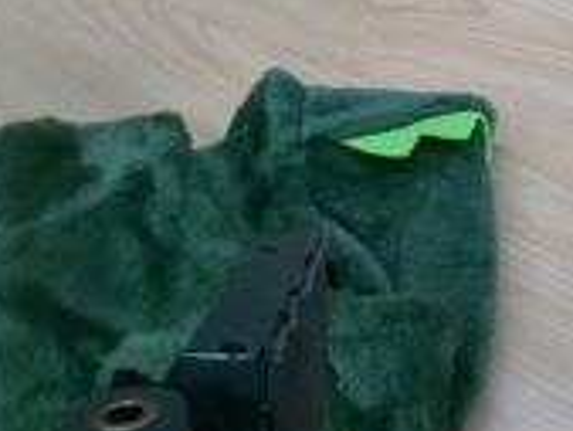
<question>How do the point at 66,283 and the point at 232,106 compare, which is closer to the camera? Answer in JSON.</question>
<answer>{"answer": "point at 66,283"}</answer>
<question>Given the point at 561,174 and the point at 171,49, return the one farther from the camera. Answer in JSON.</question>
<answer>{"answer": "point at 171,49"}</answer>
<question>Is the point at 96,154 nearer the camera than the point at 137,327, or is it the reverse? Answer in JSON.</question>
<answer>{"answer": "point at 137,327"}</answer>
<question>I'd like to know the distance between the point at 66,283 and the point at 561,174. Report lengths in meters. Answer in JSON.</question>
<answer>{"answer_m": 0.140}</answer>
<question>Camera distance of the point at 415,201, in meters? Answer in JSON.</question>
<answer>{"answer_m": 0.195}</answer>
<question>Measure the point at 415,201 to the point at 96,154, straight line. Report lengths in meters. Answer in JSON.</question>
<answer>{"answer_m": 0.101}</answer>
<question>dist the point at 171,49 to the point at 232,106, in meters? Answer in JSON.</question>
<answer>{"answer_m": 0.046}</answer>
